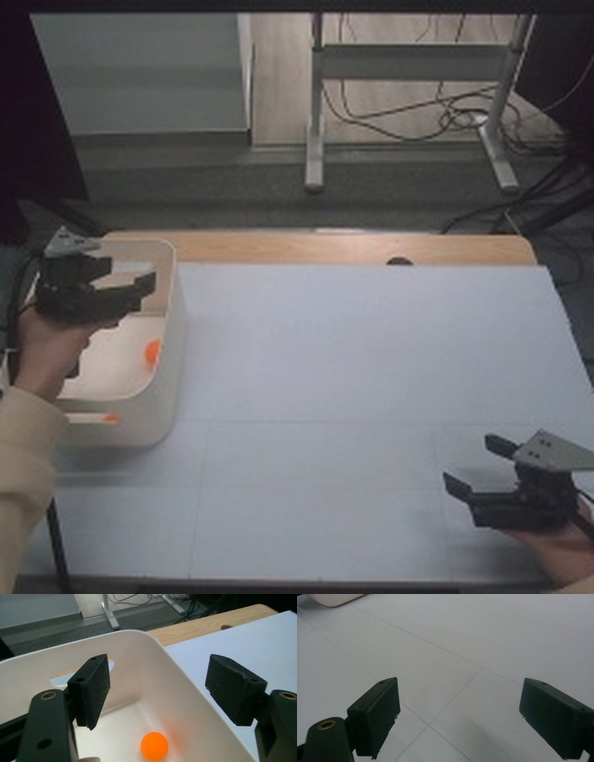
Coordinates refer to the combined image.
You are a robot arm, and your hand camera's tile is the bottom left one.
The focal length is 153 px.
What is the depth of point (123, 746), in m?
0.238
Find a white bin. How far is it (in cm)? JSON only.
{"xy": [182, 688], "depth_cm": 16.0}
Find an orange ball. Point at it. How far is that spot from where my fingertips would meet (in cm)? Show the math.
Where the fingertips would meet: at (155, 671), depth ≈ 10.8 cm
Orange ball: at (154, 746), depth ≈ 23.3 cm
Forward = object depth - fingertip depth = 23.3 - 10.8 = 12.5 cm
Right of the fingertips ≈ 0.5 cm
Down from the fingertips ≈ 11.1 cm
Total distance = √(forward² + right² + down²) = √(12.5² + 0.5² + 11.1²) = 16.7 cm
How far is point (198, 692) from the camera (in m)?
0.137
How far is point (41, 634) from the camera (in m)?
1.448
